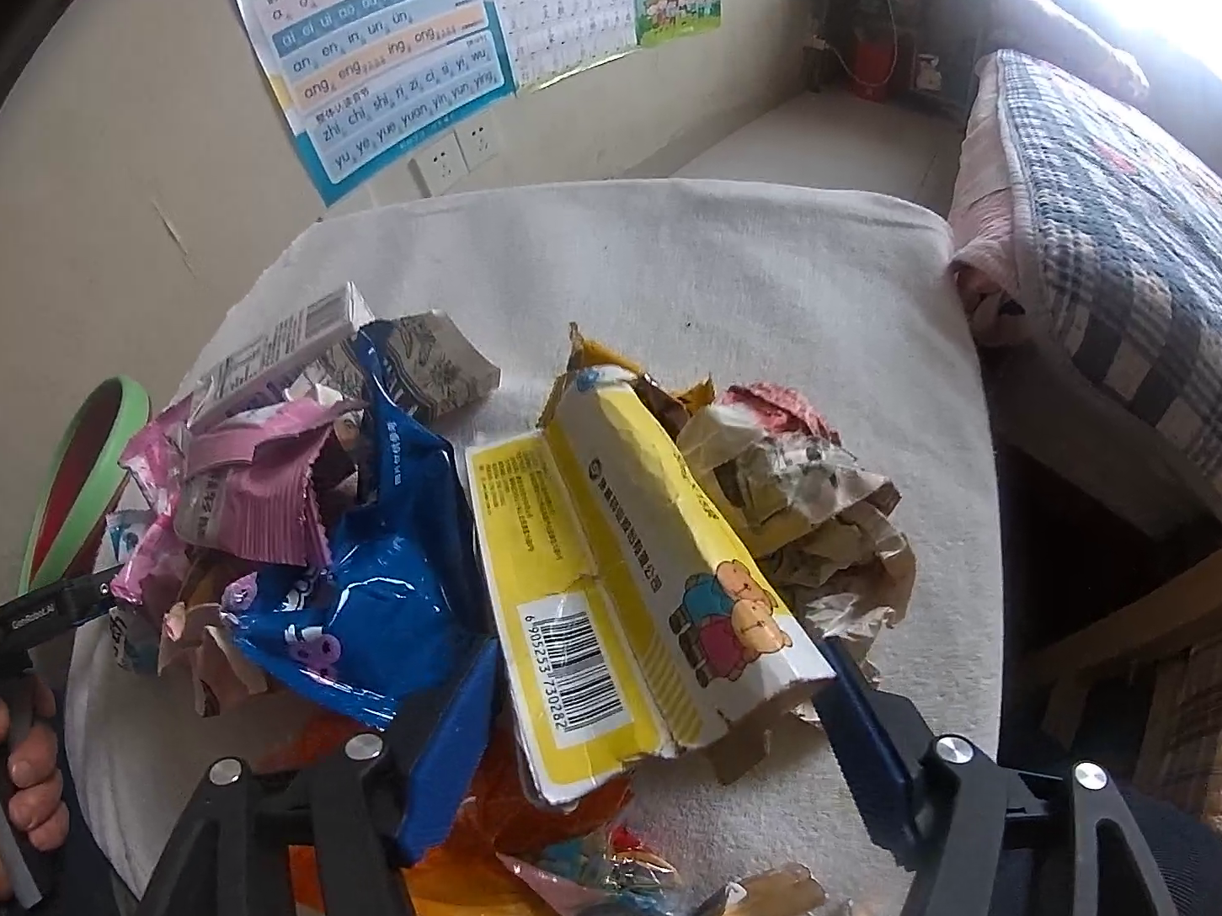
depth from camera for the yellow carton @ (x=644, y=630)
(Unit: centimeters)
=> About 10.9 cm from the camera.
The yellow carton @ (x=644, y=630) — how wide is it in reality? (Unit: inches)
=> It's about 2.3 in across.
